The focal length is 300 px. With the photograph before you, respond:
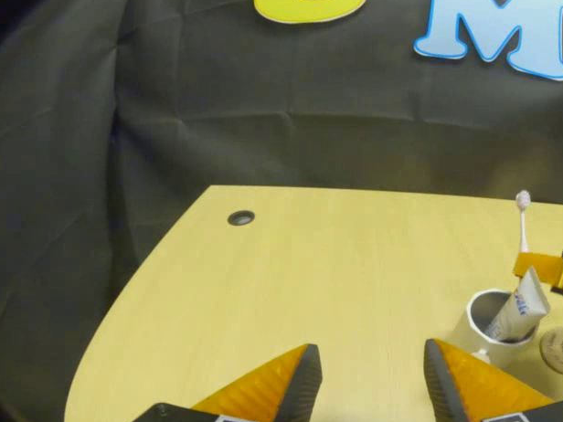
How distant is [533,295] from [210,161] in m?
0.796

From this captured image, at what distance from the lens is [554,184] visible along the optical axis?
50.9cm

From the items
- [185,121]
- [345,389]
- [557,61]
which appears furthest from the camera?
[185,121]

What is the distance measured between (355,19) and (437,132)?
0.368 m

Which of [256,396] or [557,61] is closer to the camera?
[256,396]

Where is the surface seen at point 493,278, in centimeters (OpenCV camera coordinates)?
(33.4, 12.5, 36.0)

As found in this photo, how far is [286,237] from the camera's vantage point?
20.64 inches

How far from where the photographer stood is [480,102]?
50.2 cm

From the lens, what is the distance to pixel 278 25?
1.834ft

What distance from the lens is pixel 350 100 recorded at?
2.011 feet

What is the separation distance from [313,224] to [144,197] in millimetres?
669

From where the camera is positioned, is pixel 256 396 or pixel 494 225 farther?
pixel 494 225

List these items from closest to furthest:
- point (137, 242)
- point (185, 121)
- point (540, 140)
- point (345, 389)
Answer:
1. point (345, 389)
2. point (540, 140)
3. point (185, 121)
4. point (137, 242)

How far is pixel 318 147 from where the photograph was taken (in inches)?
27.50

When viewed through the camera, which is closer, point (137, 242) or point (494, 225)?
point (494, 225)

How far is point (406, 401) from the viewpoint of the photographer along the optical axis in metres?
0.226

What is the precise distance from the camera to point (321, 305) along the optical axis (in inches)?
14.68

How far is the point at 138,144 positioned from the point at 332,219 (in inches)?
26.92

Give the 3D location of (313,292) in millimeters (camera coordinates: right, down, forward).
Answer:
(42, 132, 396)

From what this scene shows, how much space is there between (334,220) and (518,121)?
52.0 centimetres

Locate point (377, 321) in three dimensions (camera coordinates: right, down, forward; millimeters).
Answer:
(118, 164, 335)

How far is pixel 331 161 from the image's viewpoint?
70.7cm

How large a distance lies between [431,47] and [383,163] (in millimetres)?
348
